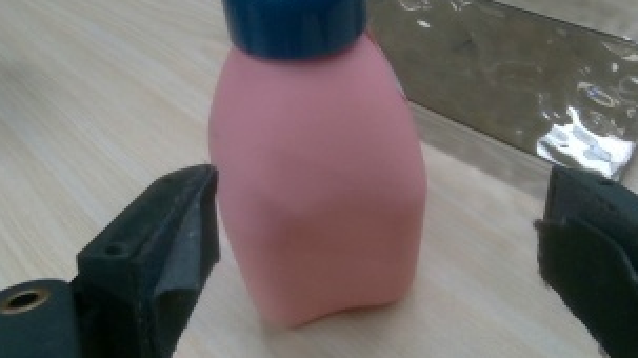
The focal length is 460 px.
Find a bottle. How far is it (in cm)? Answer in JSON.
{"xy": [316, 156], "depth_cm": 12.5}
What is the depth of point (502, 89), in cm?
22.9
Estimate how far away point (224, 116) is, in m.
0.13
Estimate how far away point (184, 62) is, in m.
0.33
